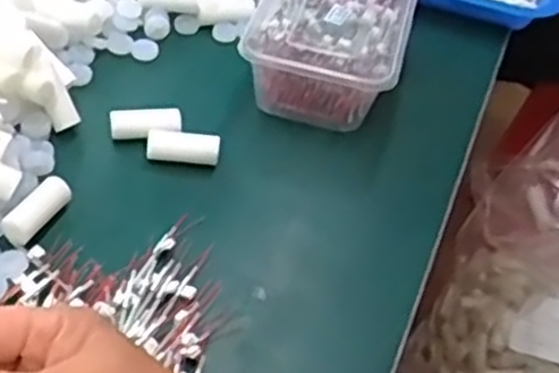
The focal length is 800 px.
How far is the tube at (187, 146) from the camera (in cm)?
55.6
